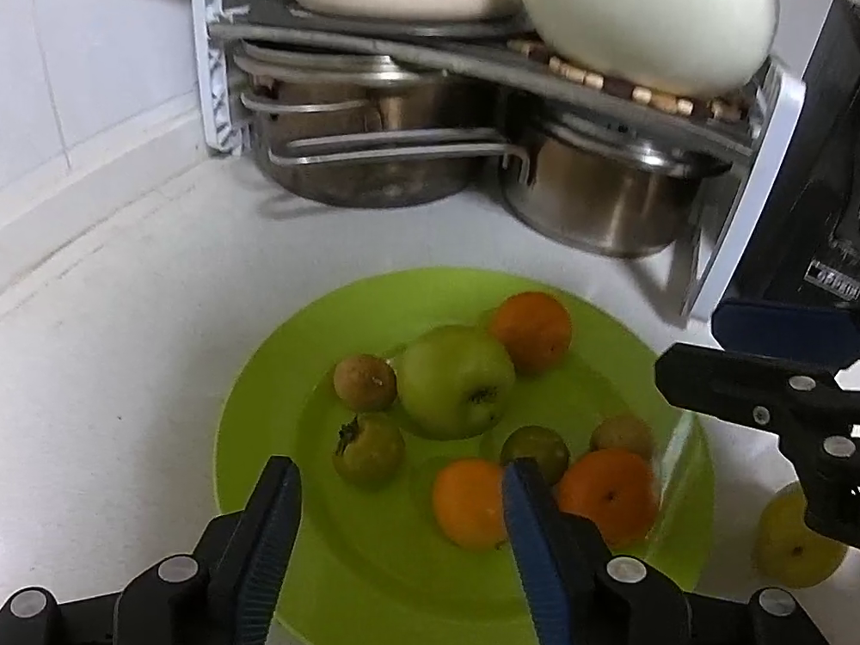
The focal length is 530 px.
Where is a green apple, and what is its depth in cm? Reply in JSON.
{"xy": [456, 380], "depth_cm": 20.7}
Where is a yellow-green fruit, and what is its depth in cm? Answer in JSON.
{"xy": [790, 537], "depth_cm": 16.8}
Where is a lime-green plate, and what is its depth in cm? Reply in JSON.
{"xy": [400, 637], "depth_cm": 16.2}
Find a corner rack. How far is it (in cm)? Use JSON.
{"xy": [477, 43], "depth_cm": 28.6}
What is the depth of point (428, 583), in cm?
18.6
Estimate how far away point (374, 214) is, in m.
0.374
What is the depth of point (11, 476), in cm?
20.2
